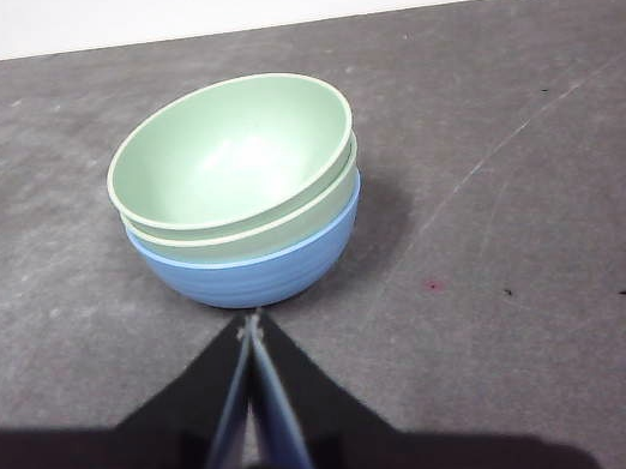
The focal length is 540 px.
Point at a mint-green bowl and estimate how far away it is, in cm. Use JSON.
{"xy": [240, 151], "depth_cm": 36.8}
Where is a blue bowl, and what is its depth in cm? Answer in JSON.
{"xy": [264, 280], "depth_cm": 26.7}
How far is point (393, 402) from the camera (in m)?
0.244
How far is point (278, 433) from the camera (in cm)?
9.2
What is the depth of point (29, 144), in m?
0.570
